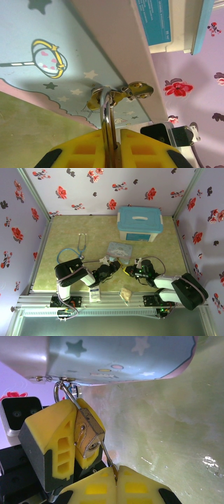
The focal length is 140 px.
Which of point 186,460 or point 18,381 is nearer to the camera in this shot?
point 186,460

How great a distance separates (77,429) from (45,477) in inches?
1.67

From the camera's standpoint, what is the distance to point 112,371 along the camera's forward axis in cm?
7.2

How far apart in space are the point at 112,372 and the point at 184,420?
0.193ft

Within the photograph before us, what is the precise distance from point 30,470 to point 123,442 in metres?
0.108

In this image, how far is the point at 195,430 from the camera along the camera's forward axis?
0.286ft

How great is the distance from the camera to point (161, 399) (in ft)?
0.357

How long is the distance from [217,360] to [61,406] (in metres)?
0.098

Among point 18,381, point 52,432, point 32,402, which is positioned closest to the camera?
point 52,432

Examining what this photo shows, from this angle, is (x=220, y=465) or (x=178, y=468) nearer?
(x=220, y=465)

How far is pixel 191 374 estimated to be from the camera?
82mm

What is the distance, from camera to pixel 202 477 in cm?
8.8

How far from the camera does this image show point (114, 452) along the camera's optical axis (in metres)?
0.218

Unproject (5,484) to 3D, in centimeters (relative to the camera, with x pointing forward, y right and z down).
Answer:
(11.7, -9.1, 5.5)

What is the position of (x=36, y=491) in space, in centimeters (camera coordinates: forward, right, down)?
(12.6, -7.0, 6.5)

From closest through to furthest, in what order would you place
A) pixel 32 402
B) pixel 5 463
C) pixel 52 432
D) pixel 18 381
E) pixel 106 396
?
pixel 52 432
pixel 5 463
pixel 32 402
pixel 106 396
pixel 18 381

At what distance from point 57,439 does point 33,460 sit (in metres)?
0.033

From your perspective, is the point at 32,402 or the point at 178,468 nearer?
the point at 178,468

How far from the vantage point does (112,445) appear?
8.59 inches

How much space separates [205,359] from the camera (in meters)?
0.074

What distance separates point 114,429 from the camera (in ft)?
0.662

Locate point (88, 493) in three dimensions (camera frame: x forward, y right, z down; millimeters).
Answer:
(65, -11, 35)

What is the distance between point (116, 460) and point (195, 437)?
0.146 m
